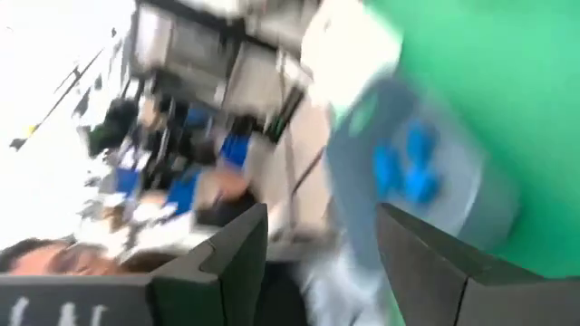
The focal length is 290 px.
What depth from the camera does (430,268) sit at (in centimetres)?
7.0

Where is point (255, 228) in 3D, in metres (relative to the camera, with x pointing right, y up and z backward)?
(-0.010, -0.018, -0.083)

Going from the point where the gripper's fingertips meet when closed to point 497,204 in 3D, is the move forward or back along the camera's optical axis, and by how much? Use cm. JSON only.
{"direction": "forward", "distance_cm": 10.4}

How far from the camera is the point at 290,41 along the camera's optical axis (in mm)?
632

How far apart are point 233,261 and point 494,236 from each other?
243 mm

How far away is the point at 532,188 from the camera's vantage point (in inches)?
8.99

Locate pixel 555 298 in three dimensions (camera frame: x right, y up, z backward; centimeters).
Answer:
(3.7, -1.9, -4.0)

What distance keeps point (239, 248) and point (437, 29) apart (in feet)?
1.296

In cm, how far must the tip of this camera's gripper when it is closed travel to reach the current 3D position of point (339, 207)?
24.7

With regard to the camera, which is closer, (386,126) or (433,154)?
(433,154)

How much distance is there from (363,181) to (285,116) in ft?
1.517

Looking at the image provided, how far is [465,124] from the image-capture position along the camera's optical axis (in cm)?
29.6

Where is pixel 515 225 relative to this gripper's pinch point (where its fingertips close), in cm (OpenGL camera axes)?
(17.0, -3.1, -12.5)

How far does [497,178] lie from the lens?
0.222 m

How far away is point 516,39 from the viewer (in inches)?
10.45

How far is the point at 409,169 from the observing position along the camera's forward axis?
34.9cm

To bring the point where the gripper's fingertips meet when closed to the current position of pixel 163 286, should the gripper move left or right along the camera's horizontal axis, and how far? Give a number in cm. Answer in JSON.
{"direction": "left", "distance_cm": 2.7}

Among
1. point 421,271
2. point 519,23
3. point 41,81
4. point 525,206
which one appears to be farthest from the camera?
point 41,81

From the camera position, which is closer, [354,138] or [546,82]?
[546,82]

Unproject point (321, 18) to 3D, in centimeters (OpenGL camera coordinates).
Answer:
(5.6, 26.4, -53.3)

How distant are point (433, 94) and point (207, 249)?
34.8 cm

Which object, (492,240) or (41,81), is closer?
(492,240)

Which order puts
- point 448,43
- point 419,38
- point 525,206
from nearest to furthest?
point 525,206 → point 448,43 → point 419,38

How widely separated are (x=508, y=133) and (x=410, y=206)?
126mm

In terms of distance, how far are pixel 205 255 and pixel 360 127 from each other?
0.340 m

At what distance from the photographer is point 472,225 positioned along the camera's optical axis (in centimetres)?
21.2

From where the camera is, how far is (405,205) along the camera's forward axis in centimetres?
34.4
